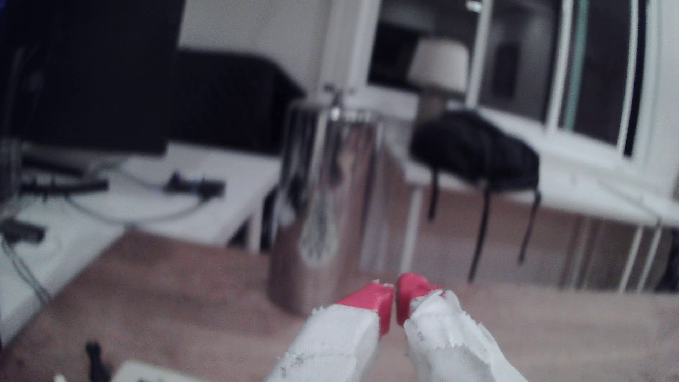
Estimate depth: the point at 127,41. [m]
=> 0.412
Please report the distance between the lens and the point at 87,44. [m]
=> 0.396
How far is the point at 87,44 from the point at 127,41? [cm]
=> 6.1
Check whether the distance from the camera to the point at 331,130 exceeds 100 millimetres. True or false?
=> true
